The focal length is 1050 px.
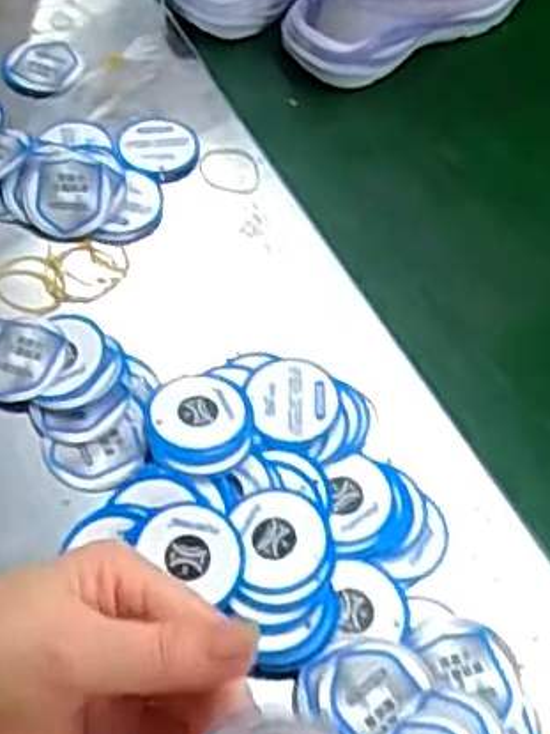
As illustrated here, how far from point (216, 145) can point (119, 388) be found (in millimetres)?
177

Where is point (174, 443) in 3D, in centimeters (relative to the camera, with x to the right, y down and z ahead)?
(-4.8, 3.5, 49.5)

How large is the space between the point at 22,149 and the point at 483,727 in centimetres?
36.3

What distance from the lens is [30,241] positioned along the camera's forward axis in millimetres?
547

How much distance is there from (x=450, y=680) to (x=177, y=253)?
9.81 inches

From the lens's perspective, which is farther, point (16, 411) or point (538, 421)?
point (538, 421)

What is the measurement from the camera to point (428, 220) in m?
0.64

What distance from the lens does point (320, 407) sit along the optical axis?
20.20 inches

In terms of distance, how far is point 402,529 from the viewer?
49.5 centimetres

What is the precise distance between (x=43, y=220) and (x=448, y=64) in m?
0.30

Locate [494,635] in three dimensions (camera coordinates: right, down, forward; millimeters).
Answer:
(94, 115, 477)

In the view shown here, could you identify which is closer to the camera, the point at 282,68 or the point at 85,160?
the point at 85,160

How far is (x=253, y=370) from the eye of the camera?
523mm

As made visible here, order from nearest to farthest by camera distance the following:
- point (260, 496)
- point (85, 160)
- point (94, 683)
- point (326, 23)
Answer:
1. point (94, 683)
2. point (260, 496)
3. point (85, 160)
4. point (326, 23)

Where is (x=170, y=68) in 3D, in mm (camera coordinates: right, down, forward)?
(-63, -182, 619)

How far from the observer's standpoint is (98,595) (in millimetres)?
341

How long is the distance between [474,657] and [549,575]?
59 mm

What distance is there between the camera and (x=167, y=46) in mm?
627

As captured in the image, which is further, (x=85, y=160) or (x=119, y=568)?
(x=85, y=160)

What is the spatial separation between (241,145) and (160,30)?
0.12 metres

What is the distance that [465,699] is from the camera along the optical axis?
458 millimetres

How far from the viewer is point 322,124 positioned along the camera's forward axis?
67.3 cm

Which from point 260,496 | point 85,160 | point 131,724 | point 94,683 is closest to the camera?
point 94,683
